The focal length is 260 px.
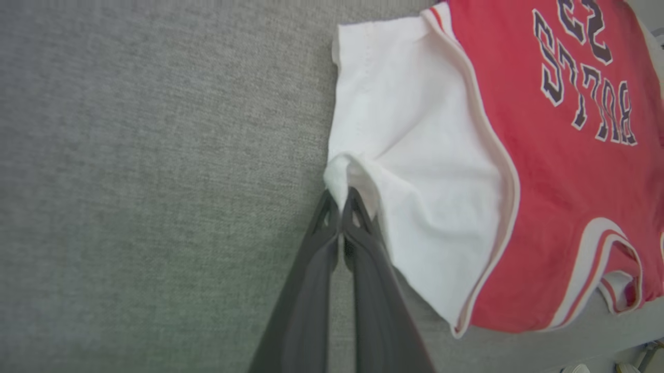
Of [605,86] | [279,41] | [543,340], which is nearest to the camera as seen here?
[279,41]

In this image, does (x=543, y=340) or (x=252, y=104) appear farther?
(x=543, y=340)

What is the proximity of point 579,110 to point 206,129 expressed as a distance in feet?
0.804

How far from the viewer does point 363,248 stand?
0.072 metres

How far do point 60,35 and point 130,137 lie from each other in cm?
3.9

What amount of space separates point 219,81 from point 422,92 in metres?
0.089

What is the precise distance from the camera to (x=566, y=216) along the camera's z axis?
0.538ft

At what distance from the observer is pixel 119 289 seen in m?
0.083

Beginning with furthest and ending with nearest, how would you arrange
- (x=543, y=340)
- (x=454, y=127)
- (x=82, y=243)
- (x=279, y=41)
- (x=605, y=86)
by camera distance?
(x=605, y=86) → (x=543, y=340) → (x=454, y=127) → (x=279, y=41) → (x=82, y=243)

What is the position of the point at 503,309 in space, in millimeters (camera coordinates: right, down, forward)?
(98, 75, 138)

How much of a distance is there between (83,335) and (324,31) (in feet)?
0.476

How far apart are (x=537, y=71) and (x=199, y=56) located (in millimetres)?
197

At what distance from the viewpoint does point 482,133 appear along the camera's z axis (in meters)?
0.127

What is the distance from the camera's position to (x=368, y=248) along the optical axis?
7.2 cm

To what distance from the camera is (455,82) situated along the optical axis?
0.401 feet

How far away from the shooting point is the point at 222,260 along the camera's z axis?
0.094 meters

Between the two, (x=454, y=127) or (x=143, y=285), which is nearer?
(x=143, y=285)

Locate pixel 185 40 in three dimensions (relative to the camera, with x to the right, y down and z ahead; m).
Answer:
(-0.052, -0.049, 0.089)

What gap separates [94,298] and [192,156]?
0.188 feet

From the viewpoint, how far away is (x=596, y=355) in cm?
20.3

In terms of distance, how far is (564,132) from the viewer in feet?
0.547

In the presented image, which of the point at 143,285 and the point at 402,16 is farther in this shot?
the point at 402,16

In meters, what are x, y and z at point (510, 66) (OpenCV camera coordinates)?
(0.108, -0.066, 0.148)
